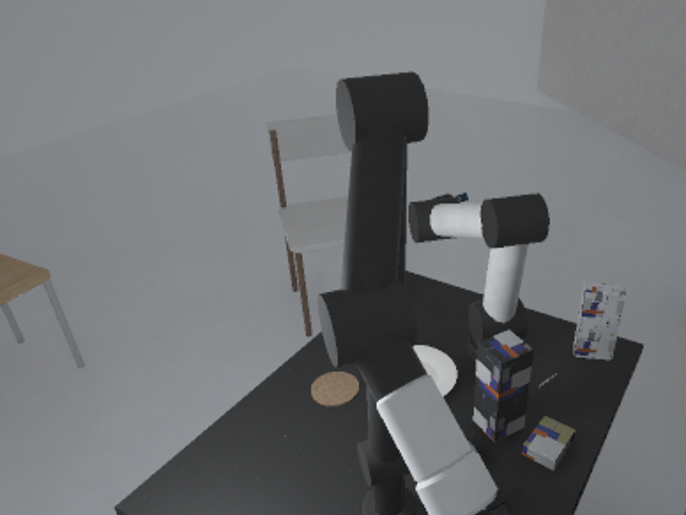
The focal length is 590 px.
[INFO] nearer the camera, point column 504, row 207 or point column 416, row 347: point column 504, row 207
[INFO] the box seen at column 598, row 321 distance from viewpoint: 1224 millimetres
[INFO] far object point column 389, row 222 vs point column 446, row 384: point column 446, row 384
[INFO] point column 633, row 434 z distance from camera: 2021 millimetres
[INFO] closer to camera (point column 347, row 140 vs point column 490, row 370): point column 347, row 140
